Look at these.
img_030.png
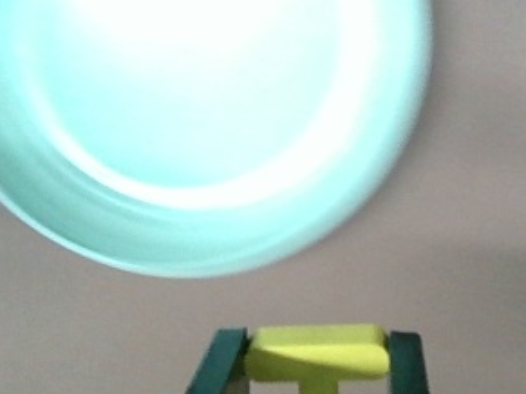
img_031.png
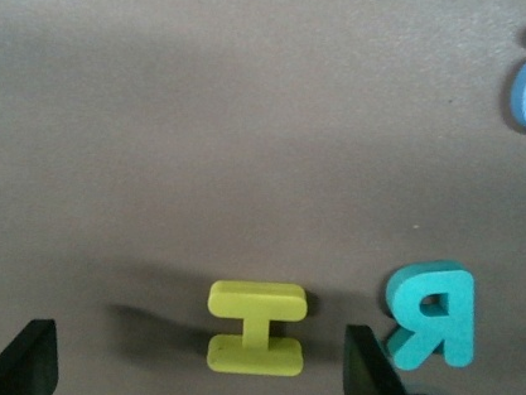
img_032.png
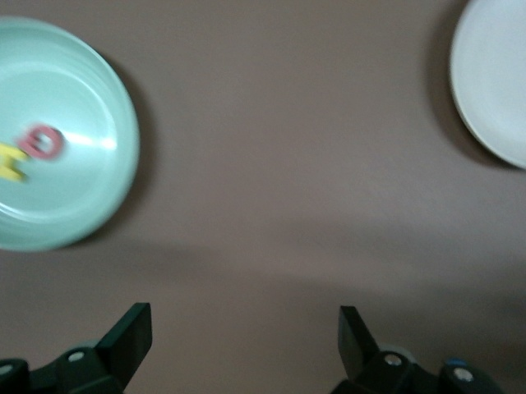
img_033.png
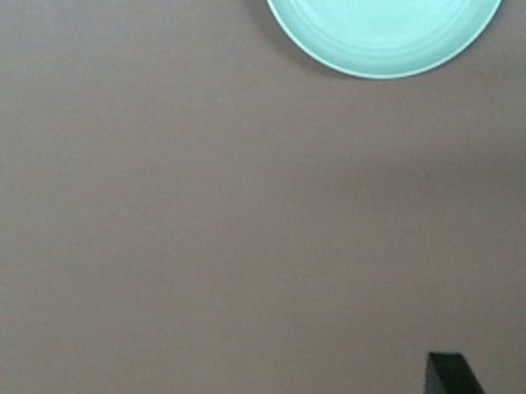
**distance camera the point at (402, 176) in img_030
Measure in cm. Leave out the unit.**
29.5

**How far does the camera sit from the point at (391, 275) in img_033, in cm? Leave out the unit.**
65.0

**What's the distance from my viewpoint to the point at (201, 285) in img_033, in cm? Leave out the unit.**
65.5

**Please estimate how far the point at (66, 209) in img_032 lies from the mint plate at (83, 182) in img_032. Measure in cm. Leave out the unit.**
3.1

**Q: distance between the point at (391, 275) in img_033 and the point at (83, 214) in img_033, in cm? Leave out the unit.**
27.4

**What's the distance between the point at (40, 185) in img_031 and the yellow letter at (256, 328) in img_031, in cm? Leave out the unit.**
8.4

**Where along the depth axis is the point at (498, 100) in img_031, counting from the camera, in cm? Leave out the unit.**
14.7

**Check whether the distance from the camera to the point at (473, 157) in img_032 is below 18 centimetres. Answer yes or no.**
No

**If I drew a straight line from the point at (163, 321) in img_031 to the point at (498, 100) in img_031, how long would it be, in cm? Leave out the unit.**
12.7

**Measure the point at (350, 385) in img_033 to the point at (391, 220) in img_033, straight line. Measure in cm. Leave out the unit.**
15.7

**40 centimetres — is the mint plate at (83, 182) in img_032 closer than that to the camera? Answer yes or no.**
Yes

